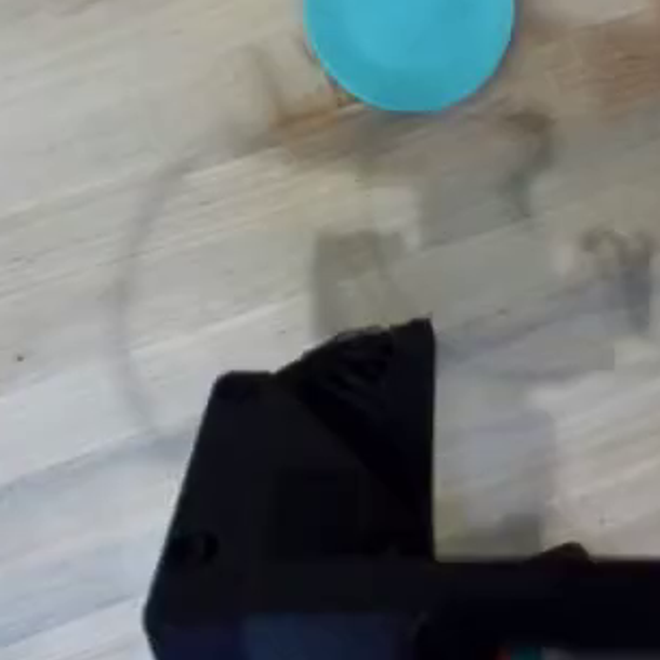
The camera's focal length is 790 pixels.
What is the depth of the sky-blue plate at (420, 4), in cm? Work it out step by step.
Real size ≈ 11.3 cm
Endpoints: (306, 4), (513, 4)
Size in pixels = 513 − 306 = 207 px
Depth = focal length × real size ÷ size in pixels = 790 × 11.3 ÷ 207 = 43.1 cm
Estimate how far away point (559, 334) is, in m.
0.47
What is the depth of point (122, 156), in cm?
43.3
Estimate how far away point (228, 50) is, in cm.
43.1
